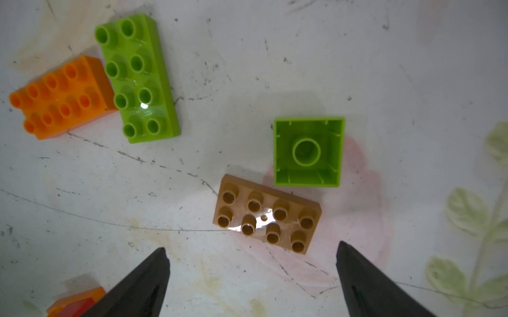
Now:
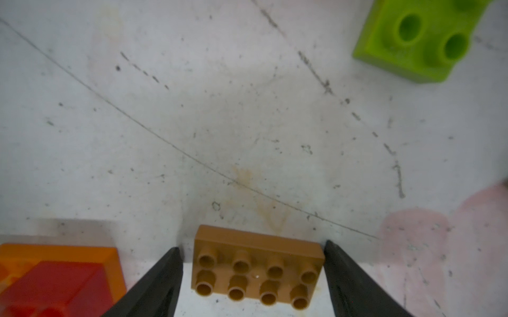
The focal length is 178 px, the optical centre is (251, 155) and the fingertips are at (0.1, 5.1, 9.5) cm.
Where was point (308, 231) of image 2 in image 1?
[185, 240]
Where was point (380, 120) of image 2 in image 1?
[176, 162]
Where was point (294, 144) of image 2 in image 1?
[144, 194]
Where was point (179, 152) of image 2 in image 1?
[99, 222]
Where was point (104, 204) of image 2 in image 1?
[85, 263]
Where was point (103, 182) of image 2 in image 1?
[79, 251]
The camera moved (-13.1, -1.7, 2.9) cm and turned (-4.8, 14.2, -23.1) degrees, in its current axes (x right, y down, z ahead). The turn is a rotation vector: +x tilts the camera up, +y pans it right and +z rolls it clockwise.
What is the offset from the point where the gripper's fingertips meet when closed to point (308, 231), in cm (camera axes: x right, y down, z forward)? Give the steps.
Same point in image 1: (185, 240)
Lens distortion: small
Corrected for the turn = (185, 240) rotated by (4.8, -14.2, 23.1) degrees = (102, 189)
Parallax in x = 102 - 308 = -206 px
Pixels from centre = 102 - 251 = -149 px
Depth = (focal length × move right - pixels from centre × move ahead) / parallax = (178 × (-13.1) - (-149) × 2.9) / (-206) = (-2331.8 - (-432.1)) / (-206) = -1899.7 / (-206) = 9.2 cm
Right of the camera ≈ 3.0 cm
Down from the camera ≈ 3.7 cm
From the fingertips = (right, down, depth) - fingertips = (3.0, 3.7, 9.2) - (0.1, 5.1, 9.5) = (2.9, -1.4, -0.3) cm
Is that point where the fingertips would close? maybe
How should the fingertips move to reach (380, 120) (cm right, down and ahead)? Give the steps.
Same point in image 1: (176, 162)
Lens distortion: small
Corrected for the turn = (176, 162) rotated by (4.8, -14.2, 23.1) degrees = (124, 103)
Parallax in x = 124 - 380 = -256 px
Pixels from centre = 124 - 251 = -127 px
Depth = (focal length × move right - pixels from centre × move ahead) / parallax = (178 × (-13.1) - (-127) × 2.9) / (-256) = (-2331.8 - (-368.3)) / (-256) = -1963.5 / (-256) = 7.7 cm
Right of the camera = (x - centre x) × depth / focal length = (380 - 251) × 7.7 / 178 = 5.6 cm
Down from the camera = (y - centre y) × depth / focal length = (120 - 155) × 7.7 / 178 = -1.5 cm
From the fingertips = (right, down, depth) - fingertips = (5.6, -1.5, 7.7) - (0.1, 5.1, 9.5) = (5.5, -6.6, -1.8) cm
Is that point where the fingertips would close? no
